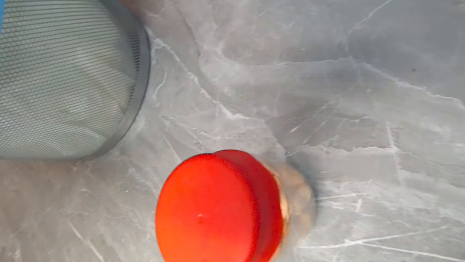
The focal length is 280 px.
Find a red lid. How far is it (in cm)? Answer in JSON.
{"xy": [218, 214], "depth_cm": 14.6}
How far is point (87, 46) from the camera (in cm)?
28.4
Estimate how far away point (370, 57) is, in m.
0.261
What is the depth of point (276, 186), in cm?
16.4
